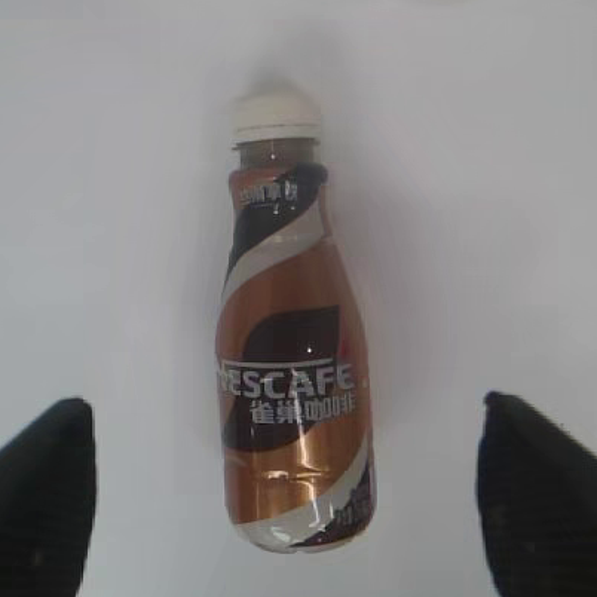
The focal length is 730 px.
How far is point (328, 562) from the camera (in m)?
0.331
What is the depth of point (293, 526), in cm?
25.7
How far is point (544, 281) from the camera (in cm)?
30.4
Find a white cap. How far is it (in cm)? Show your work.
Pixel: (278, 118)
Edges: (233, 118), (320, 112)
Size in pixels = √((320 - 233)² + (118 - 112)²) = 87 px
Physical size ≈ 3.3 cm
Depth = focal length × physical size / size in pixels = 730 × 3.3 / 87 = 27.7 cm
